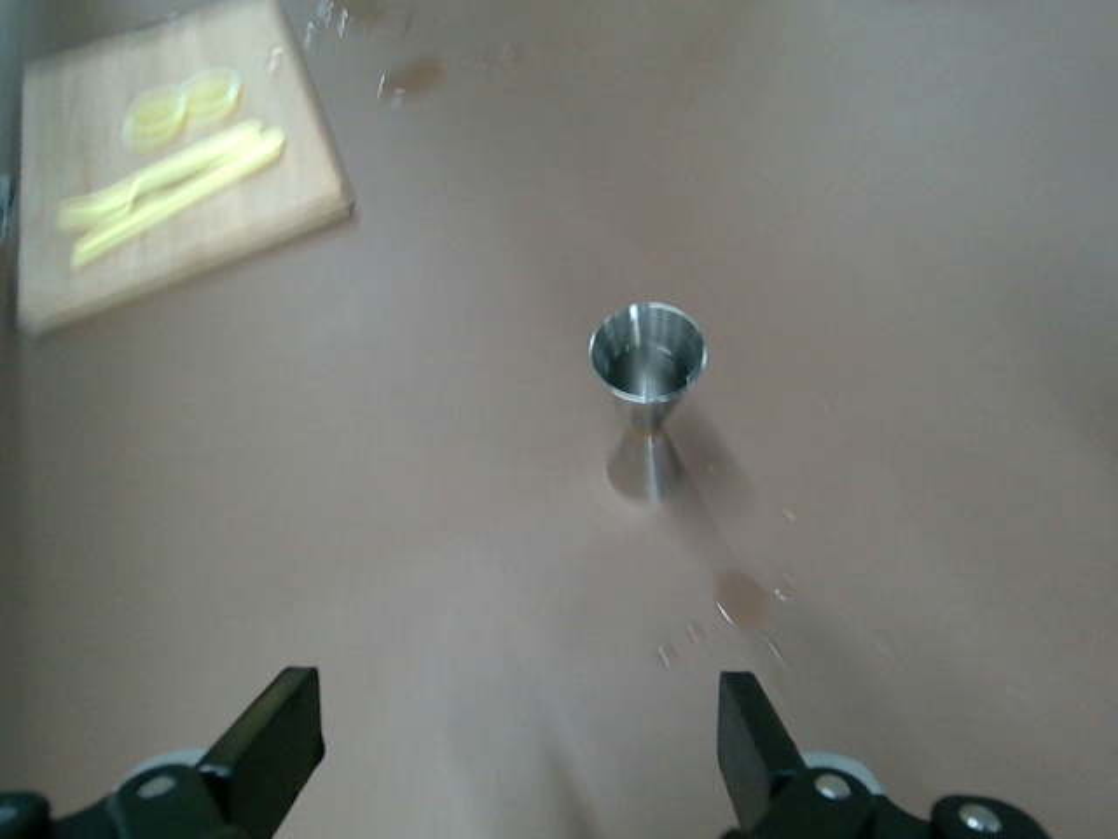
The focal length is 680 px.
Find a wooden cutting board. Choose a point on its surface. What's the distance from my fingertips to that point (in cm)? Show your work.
Where the fingertips would meet: at (522, 682), depth ≈ 16.4 cm
Wooden cutting board: at (79, 91), depth ≈ 61.1 cm
Ahead = object depth - fingertip depth = 61.1 - 16.4 = 44.7 cm
Right of the fingertips ≈ -43.1 cm
Down from the fingertips ≈ -36.7 cm
Total distance = √(ahead² + right² + down²) = √(44.7² + (-43.1)² + (-36.7)²) = 72.1 cm
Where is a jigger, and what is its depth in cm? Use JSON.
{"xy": [647, 348], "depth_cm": 32.2}
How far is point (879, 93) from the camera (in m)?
0.52
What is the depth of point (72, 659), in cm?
35.5
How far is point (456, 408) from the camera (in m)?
0.41
